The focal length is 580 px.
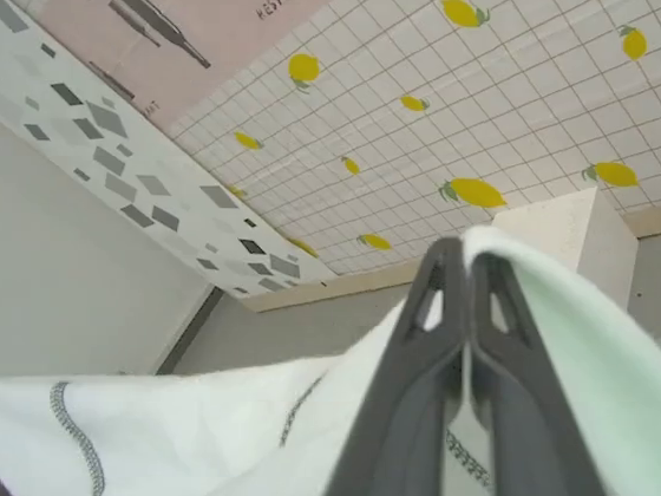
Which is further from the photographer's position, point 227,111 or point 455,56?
point 227,111

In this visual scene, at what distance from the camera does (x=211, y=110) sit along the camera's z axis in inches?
47.39

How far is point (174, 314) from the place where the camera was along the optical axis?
7.532 ft

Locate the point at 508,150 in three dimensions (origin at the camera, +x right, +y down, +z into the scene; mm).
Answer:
(290, -158, 916)

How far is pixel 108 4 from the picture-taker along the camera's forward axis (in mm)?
1089

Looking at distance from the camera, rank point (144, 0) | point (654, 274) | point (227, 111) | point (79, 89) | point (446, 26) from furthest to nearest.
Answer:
point (79, 89) → point (227, 111) → point (144, 0) → point (654, 274) → point (446, 26)

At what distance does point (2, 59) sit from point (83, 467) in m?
1.363

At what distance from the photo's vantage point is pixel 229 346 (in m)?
2.027

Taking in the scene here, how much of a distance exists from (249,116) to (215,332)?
1197mm

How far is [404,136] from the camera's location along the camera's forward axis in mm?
1004

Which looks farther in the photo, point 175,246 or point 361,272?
point 175,246

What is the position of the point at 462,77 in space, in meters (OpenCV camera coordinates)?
(0.196, -0.256, 0.842)

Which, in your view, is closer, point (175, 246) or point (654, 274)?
point (654, 274)

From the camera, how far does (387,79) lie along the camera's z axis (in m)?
0.917

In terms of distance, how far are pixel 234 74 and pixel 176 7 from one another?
0.143 meters

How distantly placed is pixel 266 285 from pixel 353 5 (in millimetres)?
1073

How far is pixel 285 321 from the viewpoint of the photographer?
182.4 cm

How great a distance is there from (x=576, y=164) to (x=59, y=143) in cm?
131.1

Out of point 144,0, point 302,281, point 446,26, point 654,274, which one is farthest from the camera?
point 302,281

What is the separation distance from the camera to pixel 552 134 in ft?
2.765

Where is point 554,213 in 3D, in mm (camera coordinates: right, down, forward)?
(372, -56, 926)

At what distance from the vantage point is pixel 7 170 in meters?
1.987

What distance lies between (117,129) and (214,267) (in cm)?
53.5
